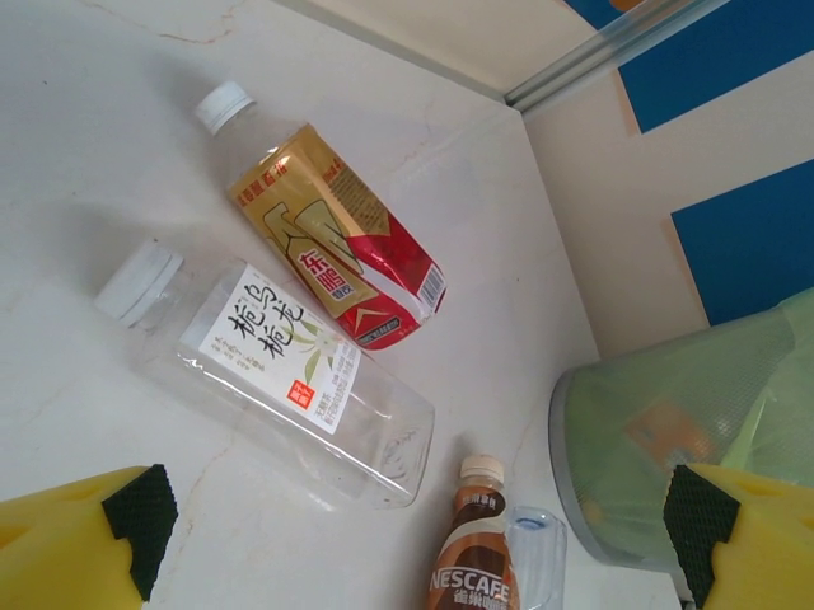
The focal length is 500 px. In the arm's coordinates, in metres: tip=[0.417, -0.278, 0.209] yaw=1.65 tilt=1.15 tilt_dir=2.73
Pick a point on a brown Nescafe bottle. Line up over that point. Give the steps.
Brown Nescafe bottle: at (473, 567)
Where the gripper would land: (92, 532)
Gap right in the picture ~ 0.207 m
Gap up in the picture ~ -0.013 m
Picture right, in the arm's axes = (cos(yaw), sin(yaw)) = (cos(1.65), sin(1.65)) = (-0.079, 0.997)
Picture up, in the arm's axes = (-sin(yaw), cos(yaw)) = (-0.997, -0.079)
Move = gap right * picture right + gap up * picture up = 0.207 * (-0.079, 0.997) + (-0.013) * (-0.997, -0.079) = (-0.003, 0.207) m
New position = tip + move = (0.417, -0.278) + (-0.003, 0.207) = (0.414, -0.071) m
Distance to move = sqrt((-0.003)**2 + 0.207**2) = 0.207 m
Lined up before moving (within 0.02 m)? 0.207 >= 0.02, so no
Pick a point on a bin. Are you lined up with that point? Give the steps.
Bin: at (636, 458)
Where the gripper would land: (92, 532)
Gap right in the picture ~ 0.412 m
Gap up in the picture ~ 0.075 m
Picture right, in the arm's axes = (cos(yaw), sin(yaw)) = (cos(1.65), sin(1.65)) = (-0.079, 0.997)
Picture up, in the arm's axes = (-sin(yaw), cos(yaw)) = (-0.997, -0.079)
Move = gap right * picture right + gap up * picture up = 0.412 * (-0.079, 0.997) + 0.075 * (-0.997, -0.079) = (-0.107, 0.405) m
New position = tip + move = (0.417, -0.278) + (-0.107, 0.405) = (0.310, 0.127) m
Distance to move = sqrt((-0.107)**2 + 0.405**2) = 0.419 m
Lined up (within 0.02 m)? 0.419 >= 0.02, so no
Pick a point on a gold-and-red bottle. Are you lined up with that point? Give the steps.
Gold-and-red bottle: at (337, 253)
Where the gripper would land: (92, 532)
Gap right in the picture ~ 0.076 m
Gap up in the picture ~ 0.150 m
Picture right, in the arm's axes = (cos(yaw), sin(yaw)) = (cos(1.65), sin(1.65)) = (-0.079, 0.997)
Picture up, in the arm's axes = (-sin(yaw), cos(yaw)) = (-0.997, -0.079)
Move = gap right * picture right + gap up * picture up = 0.076 * (-0.079, 0.997) + 0.150 * (-0.997, -0.079) = (-0.156, 0.064) m
New position = tip + move = (0.417, -0.278) + (-0.156, 0.064) = (0.261, -0.214) m
Distance to move = sqrt((-0.156)**2 + 0.064**2) = 0.169 m
Lined up (within 0.02 m)? 0.169 >= 0.02, so no
